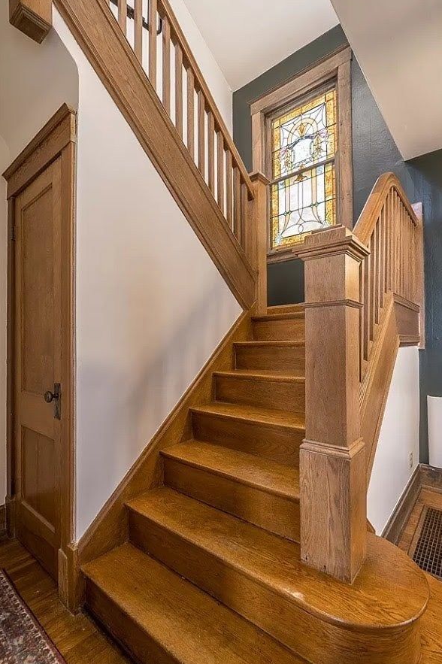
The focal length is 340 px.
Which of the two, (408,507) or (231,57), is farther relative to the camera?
(231,57)

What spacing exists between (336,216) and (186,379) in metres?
2.39

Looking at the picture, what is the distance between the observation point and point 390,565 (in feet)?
3.78

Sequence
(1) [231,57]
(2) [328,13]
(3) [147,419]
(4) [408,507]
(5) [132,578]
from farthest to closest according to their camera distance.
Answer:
1. (1) [231,57]
2. (2) [328,13]
3. (4) [408,507]
4. (3) [147,419]
5. (5) [132,578]

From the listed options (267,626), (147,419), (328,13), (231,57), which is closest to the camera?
(267,626)

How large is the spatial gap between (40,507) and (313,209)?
343 cm

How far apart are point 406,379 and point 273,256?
201cm

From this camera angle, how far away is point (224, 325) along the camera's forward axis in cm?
232

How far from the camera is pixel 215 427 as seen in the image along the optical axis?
1875mm

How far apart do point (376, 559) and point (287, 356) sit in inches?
45.0

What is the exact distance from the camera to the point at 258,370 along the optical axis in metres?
2.23

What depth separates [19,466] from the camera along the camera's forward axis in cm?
197

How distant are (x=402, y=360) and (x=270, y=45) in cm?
363

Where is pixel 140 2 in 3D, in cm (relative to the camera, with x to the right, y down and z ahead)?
(-42, -172, 183)

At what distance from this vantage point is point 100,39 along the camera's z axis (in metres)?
1.58

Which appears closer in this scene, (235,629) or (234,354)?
(235,629)

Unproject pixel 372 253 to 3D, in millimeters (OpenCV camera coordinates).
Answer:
(715, -366, 1591)

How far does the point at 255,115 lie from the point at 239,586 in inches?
174

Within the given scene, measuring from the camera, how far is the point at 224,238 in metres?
2.28

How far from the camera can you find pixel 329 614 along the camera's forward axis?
37.0 inches

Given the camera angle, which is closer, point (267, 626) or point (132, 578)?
point (267, 626)

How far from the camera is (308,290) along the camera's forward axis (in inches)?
46.6

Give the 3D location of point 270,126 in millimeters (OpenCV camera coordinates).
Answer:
(578, -2355, 3955)
